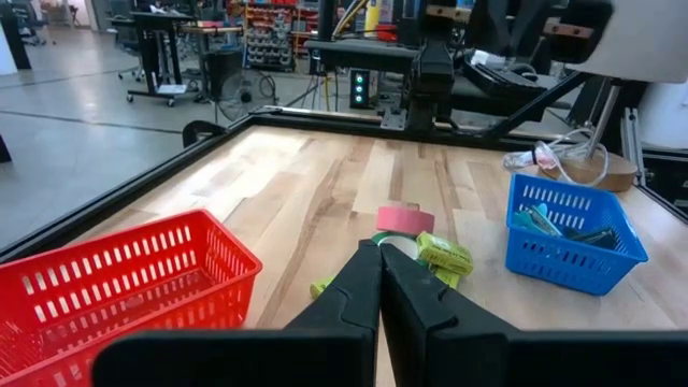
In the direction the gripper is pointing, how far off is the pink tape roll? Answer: 0.201 metres
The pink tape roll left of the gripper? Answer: no
